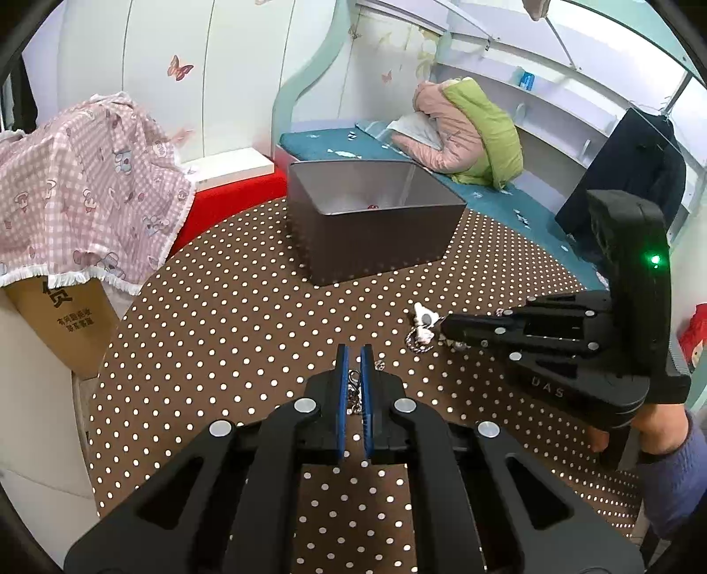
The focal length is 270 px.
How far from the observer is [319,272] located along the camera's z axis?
209 millimetres

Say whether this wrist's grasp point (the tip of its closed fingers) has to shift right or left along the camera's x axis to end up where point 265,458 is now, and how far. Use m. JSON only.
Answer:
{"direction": "left", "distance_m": 0.022}

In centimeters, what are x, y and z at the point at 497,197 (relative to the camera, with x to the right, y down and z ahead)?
(74.3, -45.1, 120.6)

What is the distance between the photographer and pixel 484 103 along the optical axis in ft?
3.45

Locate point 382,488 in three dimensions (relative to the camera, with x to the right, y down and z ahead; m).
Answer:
(0.016, 0.115, 0.120)

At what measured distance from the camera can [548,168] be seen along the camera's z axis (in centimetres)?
120.3

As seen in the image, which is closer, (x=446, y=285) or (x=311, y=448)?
(x=311, y=448)

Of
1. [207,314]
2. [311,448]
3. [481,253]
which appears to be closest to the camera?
[311,448]

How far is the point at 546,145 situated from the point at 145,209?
2017 mm

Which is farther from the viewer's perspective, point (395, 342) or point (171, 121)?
point (171, 121)

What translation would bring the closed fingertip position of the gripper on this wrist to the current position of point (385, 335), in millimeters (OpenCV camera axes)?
(24, 3, 66)

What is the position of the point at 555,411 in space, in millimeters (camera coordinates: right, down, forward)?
(169, 106, 161)

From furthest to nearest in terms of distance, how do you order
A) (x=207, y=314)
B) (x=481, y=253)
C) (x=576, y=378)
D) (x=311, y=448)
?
1. (x=481, y=253)
2. (x=207, y=314)
3. (x=576, y=378)
4. (x=311, y=448)

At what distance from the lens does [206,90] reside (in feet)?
2.88

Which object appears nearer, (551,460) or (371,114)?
(551,460)

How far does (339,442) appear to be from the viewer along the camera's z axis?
0.223 feet

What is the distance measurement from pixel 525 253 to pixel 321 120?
1451 mm

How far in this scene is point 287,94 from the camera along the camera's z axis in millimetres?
1128

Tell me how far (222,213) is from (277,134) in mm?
564

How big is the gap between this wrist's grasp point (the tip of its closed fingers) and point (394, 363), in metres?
0.06

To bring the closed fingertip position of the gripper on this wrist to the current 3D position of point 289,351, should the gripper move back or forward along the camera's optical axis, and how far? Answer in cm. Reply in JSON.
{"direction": "forward", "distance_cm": 4.4}

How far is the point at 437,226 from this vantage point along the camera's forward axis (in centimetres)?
22.9

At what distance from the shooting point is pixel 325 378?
96 millimetres

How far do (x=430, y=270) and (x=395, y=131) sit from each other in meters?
1.35

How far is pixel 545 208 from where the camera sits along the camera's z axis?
1.30 m

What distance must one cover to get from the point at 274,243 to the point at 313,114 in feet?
4.65

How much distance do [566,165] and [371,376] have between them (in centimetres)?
173.5
